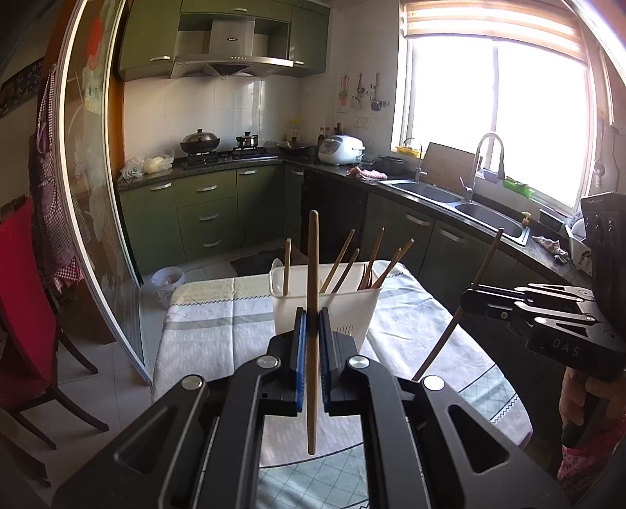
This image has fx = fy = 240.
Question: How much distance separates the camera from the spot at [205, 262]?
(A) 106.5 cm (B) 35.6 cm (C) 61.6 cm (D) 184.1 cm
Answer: (D) 184.1 cm

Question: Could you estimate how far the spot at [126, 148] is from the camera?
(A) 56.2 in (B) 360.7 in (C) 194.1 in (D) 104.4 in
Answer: (A) 56.2 in

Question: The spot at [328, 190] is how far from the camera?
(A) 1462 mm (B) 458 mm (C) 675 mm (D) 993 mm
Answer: (A) 1462 mm

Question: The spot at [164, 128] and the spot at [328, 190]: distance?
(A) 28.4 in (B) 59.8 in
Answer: (B) 59.8 in

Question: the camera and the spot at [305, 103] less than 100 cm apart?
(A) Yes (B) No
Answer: (B) No

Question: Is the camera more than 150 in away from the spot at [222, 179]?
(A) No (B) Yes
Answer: (A) No

